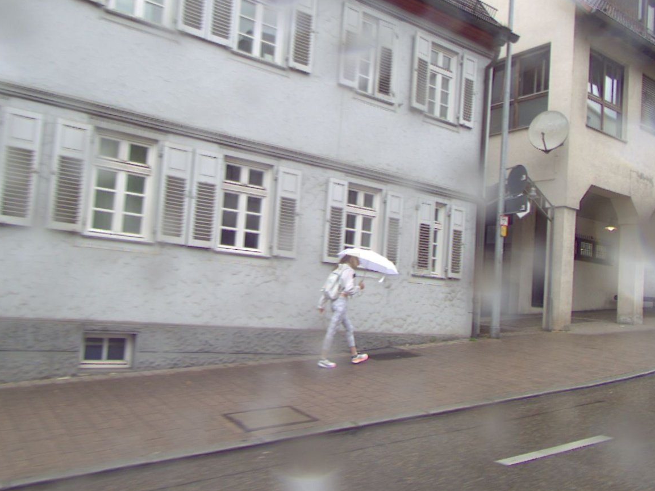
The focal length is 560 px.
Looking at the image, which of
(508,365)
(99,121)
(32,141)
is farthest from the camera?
(508,365)

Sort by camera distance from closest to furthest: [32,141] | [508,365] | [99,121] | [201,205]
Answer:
[32,141]
[99,121]
[201,205]
[508,365]

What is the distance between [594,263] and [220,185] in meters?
16.6

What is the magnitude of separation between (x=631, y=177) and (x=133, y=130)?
13692 millimetres

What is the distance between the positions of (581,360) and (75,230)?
25.8 feet

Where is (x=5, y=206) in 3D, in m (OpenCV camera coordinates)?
(-3.90, -0.45, 6.42)

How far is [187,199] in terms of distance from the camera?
789cm

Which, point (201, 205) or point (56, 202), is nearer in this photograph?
point (56, 202)

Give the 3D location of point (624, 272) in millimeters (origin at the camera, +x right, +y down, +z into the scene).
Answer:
(7974, 717, 16095)

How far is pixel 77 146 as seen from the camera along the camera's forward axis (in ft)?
22.9

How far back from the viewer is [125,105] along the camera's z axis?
7.35m

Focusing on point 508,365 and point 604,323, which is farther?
point 604,323

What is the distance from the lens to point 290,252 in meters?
8.97

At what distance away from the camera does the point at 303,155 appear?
9139 millimetres

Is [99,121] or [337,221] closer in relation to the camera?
[99,121]

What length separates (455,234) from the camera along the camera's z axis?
11.4 meters

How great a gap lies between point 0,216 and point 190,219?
2.49m

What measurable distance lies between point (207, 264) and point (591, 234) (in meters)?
16.7

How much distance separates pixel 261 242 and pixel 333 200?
4.91ft

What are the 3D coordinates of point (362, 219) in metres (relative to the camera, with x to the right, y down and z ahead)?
(0.62, -0.47, 10.53)

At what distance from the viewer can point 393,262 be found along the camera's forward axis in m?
10.4

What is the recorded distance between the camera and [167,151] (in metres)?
7.69

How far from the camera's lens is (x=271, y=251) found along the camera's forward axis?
8.83 m
